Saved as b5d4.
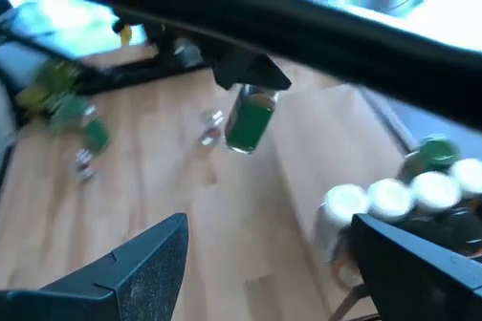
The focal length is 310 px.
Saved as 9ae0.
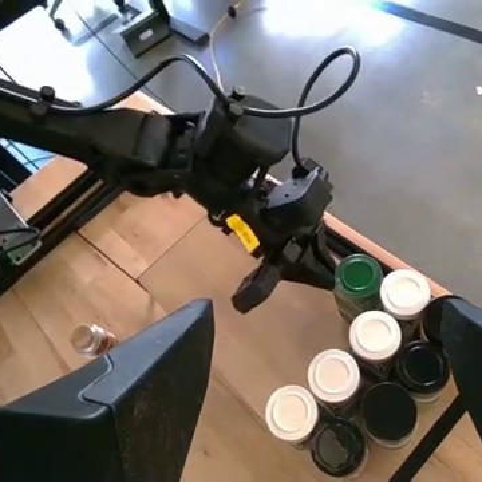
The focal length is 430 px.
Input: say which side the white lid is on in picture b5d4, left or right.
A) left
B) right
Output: B) right
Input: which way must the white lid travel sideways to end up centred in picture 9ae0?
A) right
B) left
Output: B) left
